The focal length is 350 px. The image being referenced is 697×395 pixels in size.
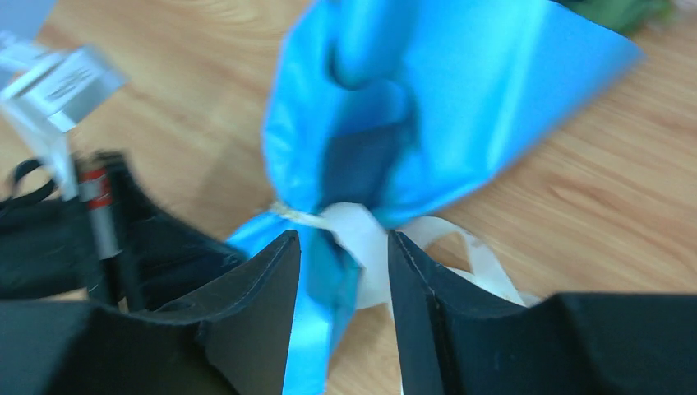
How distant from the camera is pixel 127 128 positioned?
1.190ft

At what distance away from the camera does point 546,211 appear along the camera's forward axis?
0.903 feet

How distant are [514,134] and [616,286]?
0.511 feet

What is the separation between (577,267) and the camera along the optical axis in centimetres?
26.7

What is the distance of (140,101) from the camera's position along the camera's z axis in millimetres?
363

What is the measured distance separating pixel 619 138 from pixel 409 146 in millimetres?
170

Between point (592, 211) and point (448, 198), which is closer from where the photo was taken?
point (448, 198)

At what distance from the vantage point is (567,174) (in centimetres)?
27.4

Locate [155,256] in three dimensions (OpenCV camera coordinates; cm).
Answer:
(-12.1, 3.9, 22.3)

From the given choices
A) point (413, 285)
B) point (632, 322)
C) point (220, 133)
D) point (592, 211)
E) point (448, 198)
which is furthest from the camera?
point (220, 133)

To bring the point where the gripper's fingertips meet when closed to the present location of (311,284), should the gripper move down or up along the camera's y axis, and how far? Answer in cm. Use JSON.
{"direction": "down", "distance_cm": 3.9}

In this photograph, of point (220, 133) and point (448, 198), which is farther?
point (220, 133)

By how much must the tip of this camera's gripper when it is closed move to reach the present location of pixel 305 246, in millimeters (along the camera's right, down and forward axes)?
(-21, 17, 92)

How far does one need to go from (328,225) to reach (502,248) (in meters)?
0.143

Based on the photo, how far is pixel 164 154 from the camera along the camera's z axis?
0.350 metres

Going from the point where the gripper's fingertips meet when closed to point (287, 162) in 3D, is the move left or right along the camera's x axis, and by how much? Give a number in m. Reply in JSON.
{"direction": "left", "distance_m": 0.036}

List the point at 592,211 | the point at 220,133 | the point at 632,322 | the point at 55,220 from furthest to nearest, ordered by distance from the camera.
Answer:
the point at 220,133 → the point at 592,211 → the point at 55,220 → the point at 632,322

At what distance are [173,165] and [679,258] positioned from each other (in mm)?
430

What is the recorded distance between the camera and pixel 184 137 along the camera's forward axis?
348 millimetres

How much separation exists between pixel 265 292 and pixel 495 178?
248 mm

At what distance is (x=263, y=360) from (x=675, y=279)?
0.309 metres

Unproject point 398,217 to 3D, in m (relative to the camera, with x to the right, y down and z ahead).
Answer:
(0.038, 0.016, 0.249)

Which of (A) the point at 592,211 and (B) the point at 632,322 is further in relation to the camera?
(A) the point at 592,211

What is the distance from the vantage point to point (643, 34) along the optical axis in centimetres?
27.4

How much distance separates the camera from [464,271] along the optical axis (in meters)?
0.281

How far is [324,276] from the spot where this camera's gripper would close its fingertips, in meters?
0.097

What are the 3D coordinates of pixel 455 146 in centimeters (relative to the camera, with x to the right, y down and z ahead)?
(7.0, -3.1, 22.3)
